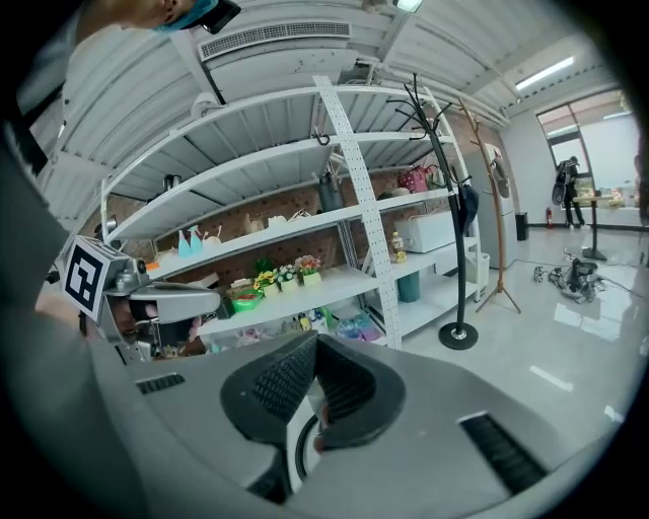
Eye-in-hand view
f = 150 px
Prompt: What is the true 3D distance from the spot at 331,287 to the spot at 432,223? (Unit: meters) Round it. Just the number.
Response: 0.85

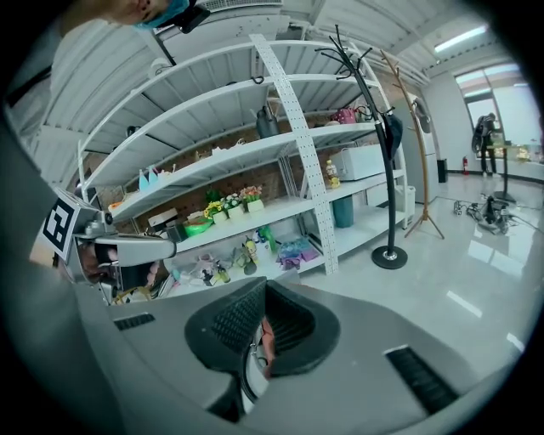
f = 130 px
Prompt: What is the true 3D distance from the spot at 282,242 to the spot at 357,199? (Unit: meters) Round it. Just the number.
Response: 1.14

